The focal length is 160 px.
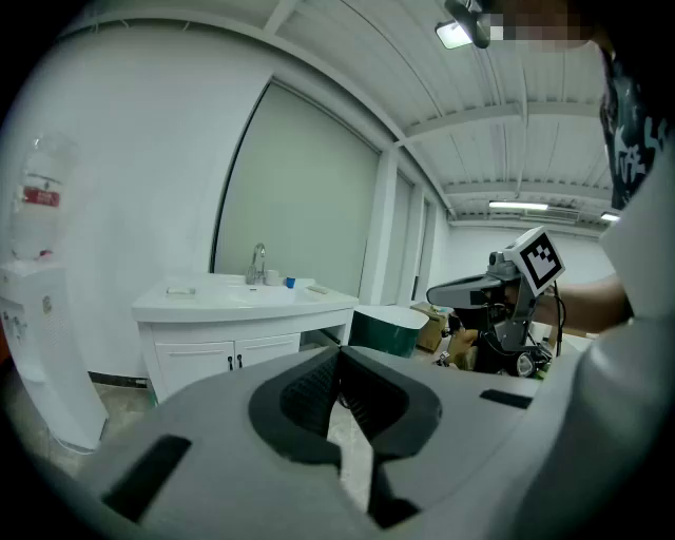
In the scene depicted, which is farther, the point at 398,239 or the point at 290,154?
the point at 398,239

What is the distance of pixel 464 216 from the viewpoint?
11.255ft

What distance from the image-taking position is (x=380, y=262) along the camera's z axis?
6.092ft

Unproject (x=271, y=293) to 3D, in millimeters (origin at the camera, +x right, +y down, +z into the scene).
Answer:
(-380, 142, 861)

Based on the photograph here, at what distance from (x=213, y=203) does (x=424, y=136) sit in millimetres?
2360

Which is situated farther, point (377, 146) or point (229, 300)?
point (377, 146)

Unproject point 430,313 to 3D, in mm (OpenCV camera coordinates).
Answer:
(1154, 563, 1790)

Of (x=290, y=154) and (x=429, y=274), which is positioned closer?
(x=290, y=154)

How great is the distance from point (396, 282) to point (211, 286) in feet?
7.70

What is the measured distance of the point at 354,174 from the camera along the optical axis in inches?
64.69

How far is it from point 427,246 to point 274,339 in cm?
327.9

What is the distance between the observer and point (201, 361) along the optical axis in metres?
0.42

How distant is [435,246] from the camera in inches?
119.65

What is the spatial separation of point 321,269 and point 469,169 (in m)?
3.00

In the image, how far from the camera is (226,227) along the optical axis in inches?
36.51

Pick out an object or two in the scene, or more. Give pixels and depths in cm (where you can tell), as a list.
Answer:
- blue cup (290, 281): 106.5 cm
- faucet (258, 261)

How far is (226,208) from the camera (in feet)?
2.98

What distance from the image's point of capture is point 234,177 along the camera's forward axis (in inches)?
35.59
